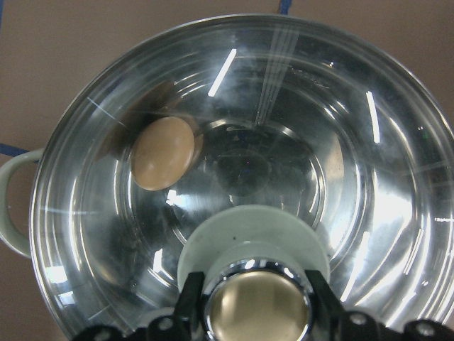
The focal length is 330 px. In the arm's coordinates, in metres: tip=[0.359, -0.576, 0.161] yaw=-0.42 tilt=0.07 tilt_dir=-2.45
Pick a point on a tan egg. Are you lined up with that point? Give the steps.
Tan egg: at (163, 149)
Going straight down, the gripper lands at: (246, 205)
Gap right in the image ≈ -0.060 m
Gap up in the image ≈ 0.062 m
Image right, in the arm's axes = (cos(yaw), sin(yaw)) = (cos(-0.42), sin(-0.42)) = (0.913, -0.408)
Image up, in the arm's axes = (-sin(yaw), cos(yaw)) = (0.408, 0.913)
Move = gap right * image right + gap up * image up = -0.060 * (0.913, -0.408) + 0.062 * (0.408, 0.913) = (-0.029, 0.081) m
Target = tip + move = (0.359, -0.576) + (-0.029, 0.081) = (0.330, -0.495) m
Length of the move = sqrt((-0.029)^2 + 0.081^2) = 0.086 m
Lined up (within 0.02 m)? 0.086 >= 0.02, so no
